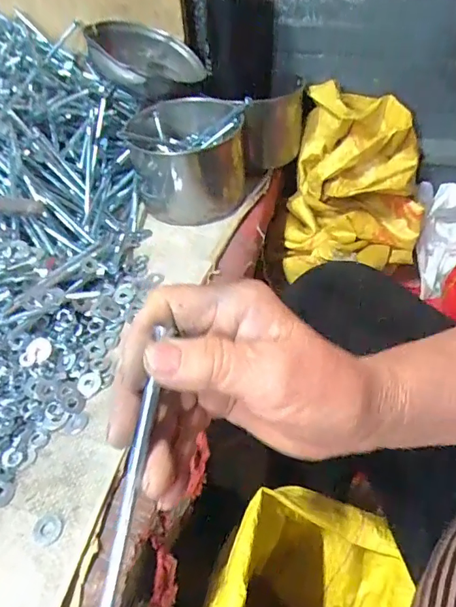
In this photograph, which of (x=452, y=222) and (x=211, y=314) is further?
(x=452, y=222)

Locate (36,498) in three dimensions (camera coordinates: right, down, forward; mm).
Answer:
(-131, 134, 317)

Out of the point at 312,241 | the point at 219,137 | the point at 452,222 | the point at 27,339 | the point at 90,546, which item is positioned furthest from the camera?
the point at 452,222

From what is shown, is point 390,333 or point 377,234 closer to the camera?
point 390,333

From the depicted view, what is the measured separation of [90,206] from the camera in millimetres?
525

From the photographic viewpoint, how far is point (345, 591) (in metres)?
0.483

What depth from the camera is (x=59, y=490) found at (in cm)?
32.1

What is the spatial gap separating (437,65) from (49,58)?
0.496 m

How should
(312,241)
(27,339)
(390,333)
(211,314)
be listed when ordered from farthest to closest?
(312,241) → (390,333) → (27,339) → (211,314)

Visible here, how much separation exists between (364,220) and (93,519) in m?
0.489

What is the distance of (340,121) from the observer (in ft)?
1.877

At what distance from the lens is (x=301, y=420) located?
206 mm

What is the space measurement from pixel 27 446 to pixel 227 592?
0.613 ft

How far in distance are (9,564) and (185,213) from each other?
1.225 feet

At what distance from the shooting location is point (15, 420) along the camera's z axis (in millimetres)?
351

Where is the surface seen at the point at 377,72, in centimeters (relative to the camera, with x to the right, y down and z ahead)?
(19.9, -30.6, 61.4)

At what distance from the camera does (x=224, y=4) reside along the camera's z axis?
0.512 meters

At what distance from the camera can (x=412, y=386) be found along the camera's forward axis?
0.797ft

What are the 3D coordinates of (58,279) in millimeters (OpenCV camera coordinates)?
(-156, -23, 427)

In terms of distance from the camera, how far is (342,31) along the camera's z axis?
57.9 centimetres

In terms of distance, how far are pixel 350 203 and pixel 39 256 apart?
0.412 m

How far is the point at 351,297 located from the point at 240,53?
1.124 ft

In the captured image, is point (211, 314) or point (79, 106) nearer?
point (211, 314)
